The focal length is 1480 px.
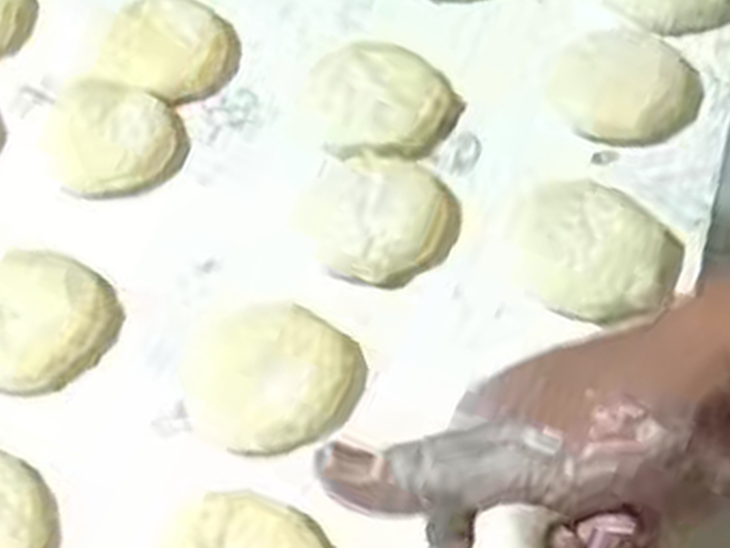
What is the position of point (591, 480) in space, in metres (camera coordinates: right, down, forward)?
(0.061, 0.056, 0.398)

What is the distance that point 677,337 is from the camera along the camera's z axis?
420 mm

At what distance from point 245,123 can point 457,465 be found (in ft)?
1.31

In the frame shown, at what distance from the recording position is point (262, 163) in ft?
2.42

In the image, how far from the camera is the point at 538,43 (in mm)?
759

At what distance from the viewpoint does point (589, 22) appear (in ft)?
2.50

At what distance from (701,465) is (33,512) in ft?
1.03

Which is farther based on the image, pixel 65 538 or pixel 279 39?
pixel 279 39

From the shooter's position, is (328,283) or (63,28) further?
(63,28)

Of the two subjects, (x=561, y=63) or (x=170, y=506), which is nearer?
(x=170, y=506)

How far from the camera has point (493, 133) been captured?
74.0cm

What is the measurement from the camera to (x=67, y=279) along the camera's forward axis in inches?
26.91

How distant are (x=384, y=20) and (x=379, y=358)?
21.0cm

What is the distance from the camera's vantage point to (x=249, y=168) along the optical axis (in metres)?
0.74

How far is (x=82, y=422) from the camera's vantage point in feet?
2.20

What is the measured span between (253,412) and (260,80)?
0.20 metres

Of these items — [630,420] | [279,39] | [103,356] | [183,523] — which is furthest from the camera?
[279,39]

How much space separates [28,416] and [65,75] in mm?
202

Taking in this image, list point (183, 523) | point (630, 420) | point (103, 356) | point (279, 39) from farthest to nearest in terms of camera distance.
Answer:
1. point (279, 39)
2. point (103, 356)
3. point (183, 523)
4. point (630, 420)

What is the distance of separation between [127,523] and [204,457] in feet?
0.14

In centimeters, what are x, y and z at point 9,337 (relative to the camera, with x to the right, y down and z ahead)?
(-15.5, 2.7, 67.3)

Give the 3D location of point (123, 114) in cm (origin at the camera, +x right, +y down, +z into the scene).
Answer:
(-12.0, -8.0, 75.6)

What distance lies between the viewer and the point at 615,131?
73.0cm
